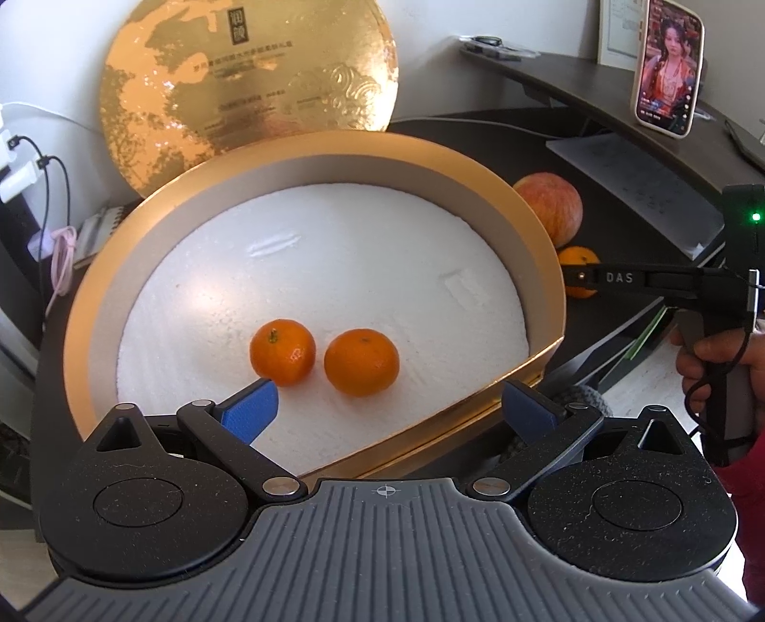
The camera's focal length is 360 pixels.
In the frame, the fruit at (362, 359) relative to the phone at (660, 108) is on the left.
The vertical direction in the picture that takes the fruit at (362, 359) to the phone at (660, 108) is up.
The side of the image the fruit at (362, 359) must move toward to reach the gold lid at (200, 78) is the left.
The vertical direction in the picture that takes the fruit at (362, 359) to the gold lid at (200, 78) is up.
